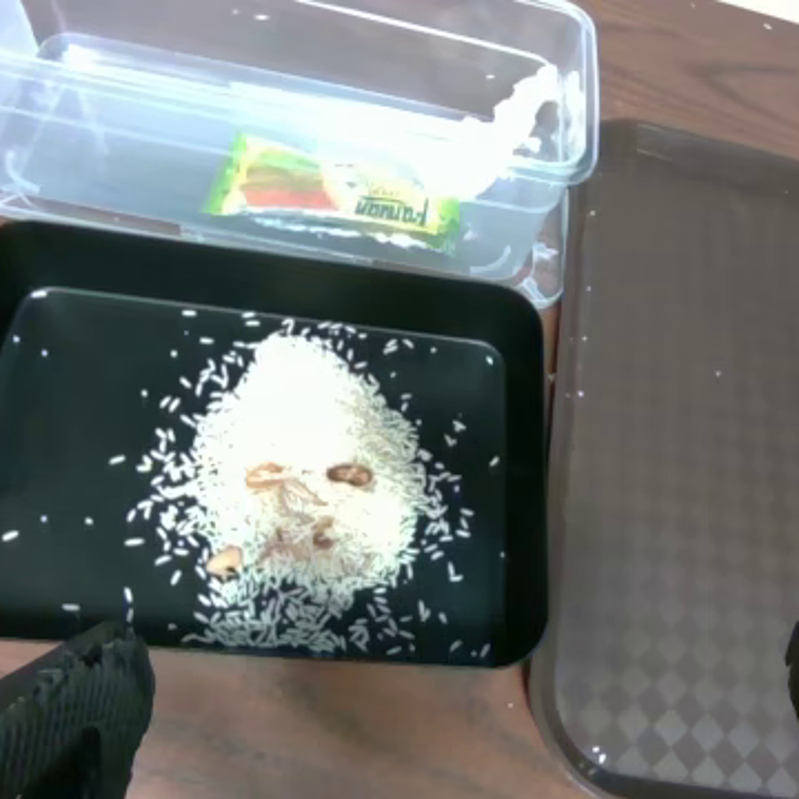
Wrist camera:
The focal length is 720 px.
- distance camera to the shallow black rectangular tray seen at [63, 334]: 35.4 cm
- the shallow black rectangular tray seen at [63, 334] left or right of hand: Left
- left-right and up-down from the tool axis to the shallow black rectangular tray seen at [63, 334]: 19.9 cm to the left, 5.4 cm down
